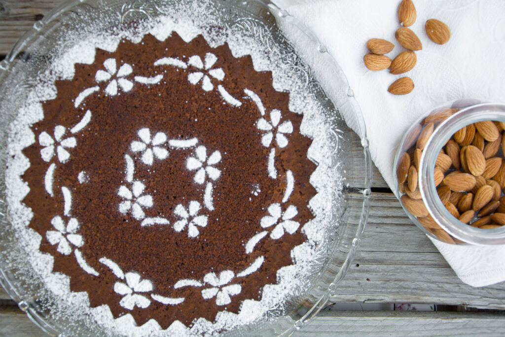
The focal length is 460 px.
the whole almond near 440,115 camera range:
0.33 m.
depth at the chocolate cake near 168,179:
0.34 m.
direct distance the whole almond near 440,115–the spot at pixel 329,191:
0.10 m.
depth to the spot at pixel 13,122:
0.34 m.
